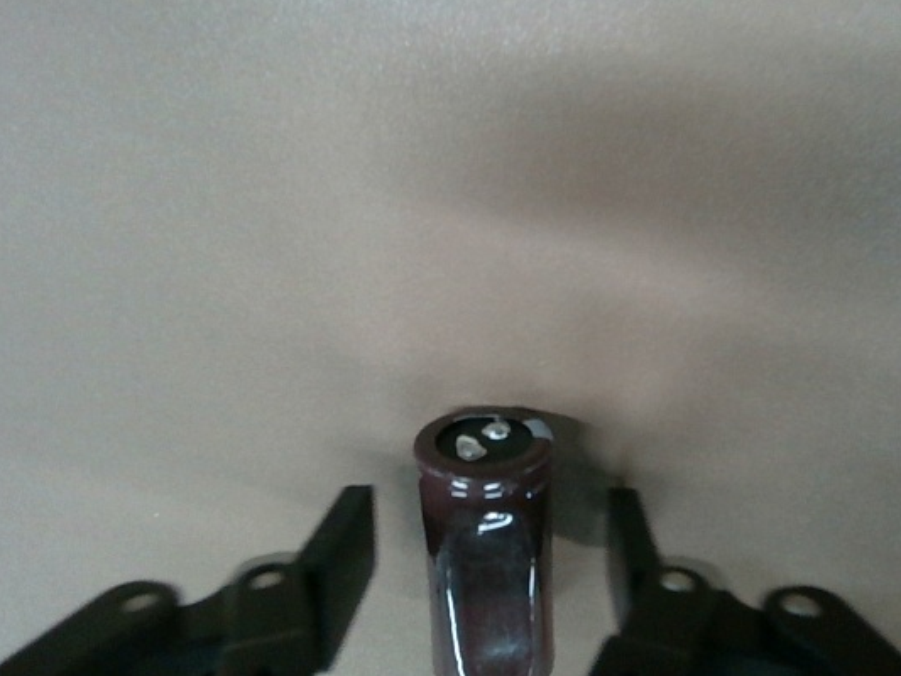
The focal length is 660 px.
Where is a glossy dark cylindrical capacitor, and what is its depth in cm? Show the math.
Pixel: (484, 543)
Edges: (428, 550), (550, 550)
Size in the image = 550 − 428 = 122 px
Actual size ≈ 2.6 cm
Distance from the camera = focal length × actual size ÷ size in the image = 660 × 2.6 ÷ 122 = 14.1 cm
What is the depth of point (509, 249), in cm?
14.3
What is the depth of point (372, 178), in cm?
14.4
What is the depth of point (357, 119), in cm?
14.0
